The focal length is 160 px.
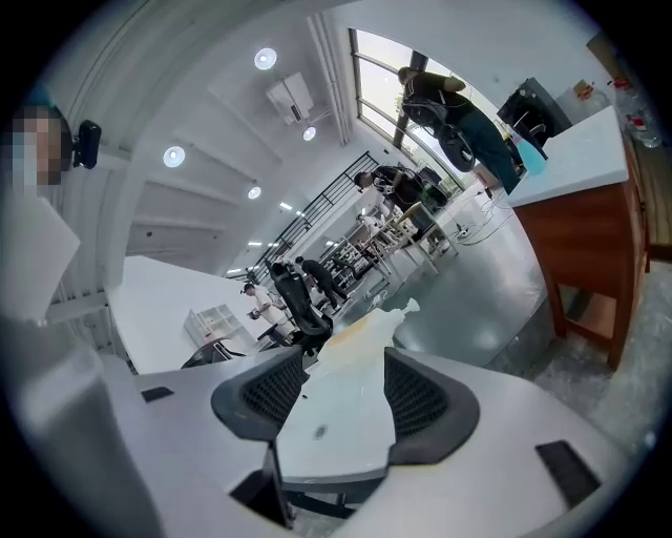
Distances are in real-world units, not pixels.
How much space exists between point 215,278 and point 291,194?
4.739 m

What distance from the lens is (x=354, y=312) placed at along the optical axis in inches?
106.39

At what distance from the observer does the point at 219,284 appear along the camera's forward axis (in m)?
3.506

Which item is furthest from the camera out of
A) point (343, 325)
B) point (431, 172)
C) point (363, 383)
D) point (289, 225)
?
point (289, 225)

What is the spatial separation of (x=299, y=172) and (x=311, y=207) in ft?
5.425

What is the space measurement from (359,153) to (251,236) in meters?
6.140

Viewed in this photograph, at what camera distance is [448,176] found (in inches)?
144.85

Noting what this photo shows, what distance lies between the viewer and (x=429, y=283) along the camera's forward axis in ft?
4.902

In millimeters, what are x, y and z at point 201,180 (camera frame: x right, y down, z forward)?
(-4470, -2890, 3779)

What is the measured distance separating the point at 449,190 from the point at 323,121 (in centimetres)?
529.3

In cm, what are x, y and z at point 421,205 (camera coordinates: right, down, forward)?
(84.8, -65.1, 145.2)

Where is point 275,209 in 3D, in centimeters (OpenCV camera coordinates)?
(-283.8, -267.7, 661.6)

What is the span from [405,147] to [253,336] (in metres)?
7.001

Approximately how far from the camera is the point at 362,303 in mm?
2804

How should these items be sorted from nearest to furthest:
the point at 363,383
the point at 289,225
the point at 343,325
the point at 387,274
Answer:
1. the point at 363,383
2. the point at 343,325
3. the point at 387,274
4. the point at 289,225

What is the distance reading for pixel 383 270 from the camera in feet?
10.005

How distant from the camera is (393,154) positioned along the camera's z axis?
4.681 metres

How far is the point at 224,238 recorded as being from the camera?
6426 millimetres

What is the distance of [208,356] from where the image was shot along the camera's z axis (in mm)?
1213

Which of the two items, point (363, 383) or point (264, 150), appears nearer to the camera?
point (363, 383)

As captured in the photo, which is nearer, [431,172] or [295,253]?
[431,172]

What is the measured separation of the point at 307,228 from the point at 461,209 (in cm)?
564.4

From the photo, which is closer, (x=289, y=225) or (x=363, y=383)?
(x=363, y=383)
